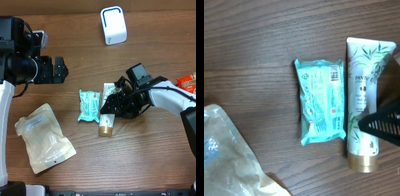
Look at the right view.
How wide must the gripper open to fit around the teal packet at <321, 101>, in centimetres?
7 centimetres

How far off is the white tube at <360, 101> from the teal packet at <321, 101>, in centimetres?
6 centimetres

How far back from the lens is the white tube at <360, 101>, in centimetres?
35 centimetres

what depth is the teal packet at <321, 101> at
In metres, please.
0.35 metres

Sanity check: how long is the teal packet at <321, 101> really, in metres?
0.13 metres

